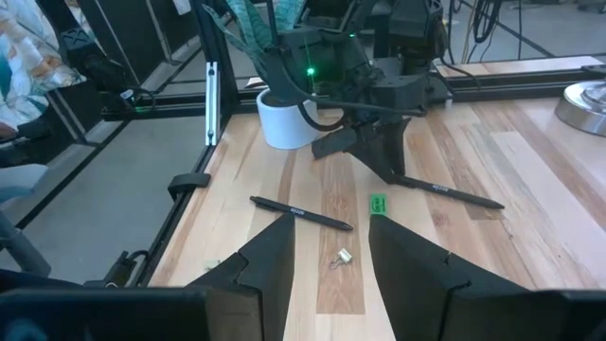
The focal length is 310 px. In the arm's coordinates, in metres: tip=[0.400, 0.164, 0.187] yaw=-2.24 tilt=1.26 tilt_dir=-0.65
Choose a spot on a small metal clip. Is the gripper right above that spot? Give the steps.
Small metal clip: pixel (342, 256)
Where the gripper would land: below the image
Offset right in the image: about 0.016 m
Offset up in the image: about 0.133 m
Image right, in the arm's axes = (cos(yaw), sin(yaw)) = (cos(-2.24), sin(-2.24)) = (-0.620, -0.784)
Image up, in the arm's axes = (-sin(yaw), cos(yaw)) = (0.784, -0.620)
Move = offset right * image right + offset up * image up = 0.016 * (-0.620, -0.784) + 0.133 * (0.784, -0.620) = (0.094, -0.095) m
Target = tip + move = (0.400, 0.164) + (0.094, -0.095) = (0.494, 0.069) m
Distance to move = sqrt(0.094^2 + (-0.095)^2) = 0.134 m
Lined up (within 0.02 m)? 0.134 >= 0.02, so no
